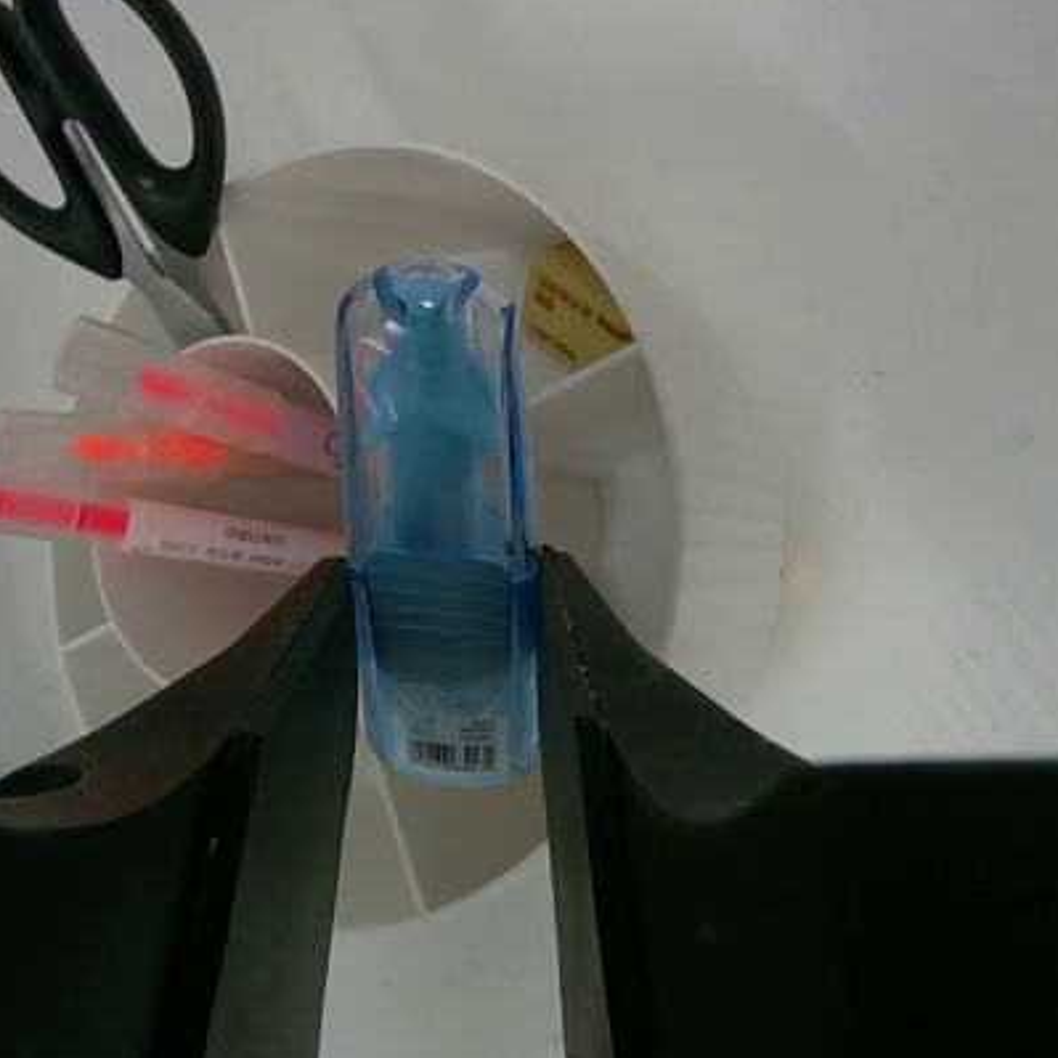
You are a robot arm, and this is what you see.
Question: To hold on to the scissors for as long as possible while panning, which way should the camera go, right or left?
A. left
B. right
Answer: A.

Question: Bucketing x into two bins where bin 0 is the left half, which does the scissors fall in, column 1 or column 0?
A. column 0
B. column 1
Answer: A.

